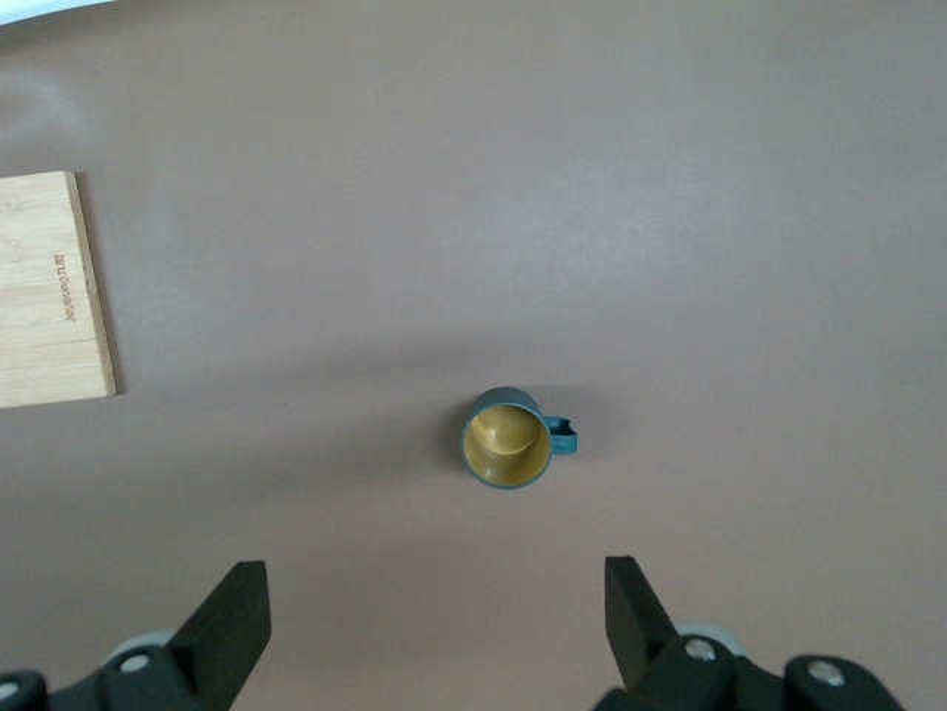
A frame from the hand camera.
(1) Is the cup right or left of the gripper's fingertips from this viewpoint?
Solution: right
(2) Is the gripper on the left-hand side of the handle? (yes/no)
Solution: Yes.
